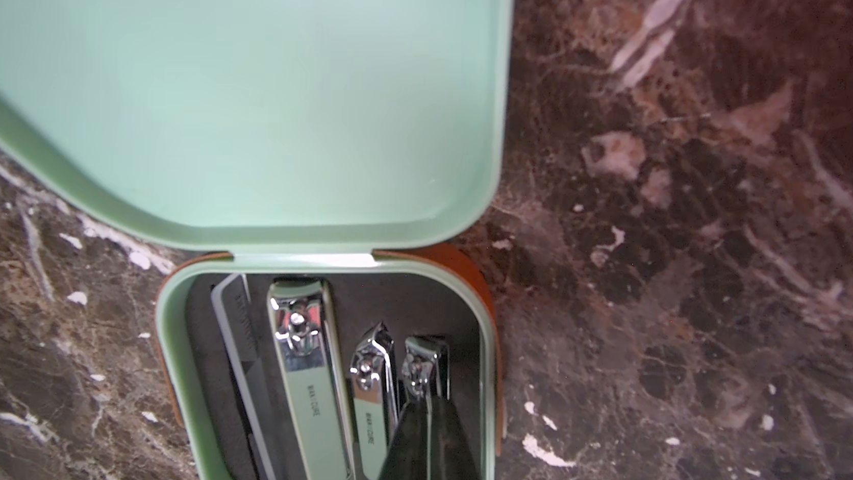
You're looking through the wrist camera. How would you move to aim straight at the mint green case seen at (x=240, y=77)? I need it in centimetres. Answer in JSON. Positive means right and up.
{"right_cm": -3.7, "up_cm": 8.2}

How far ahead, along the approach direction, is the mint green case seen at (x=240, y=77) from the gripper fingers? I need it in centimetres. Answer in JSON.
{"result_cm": 1.0}

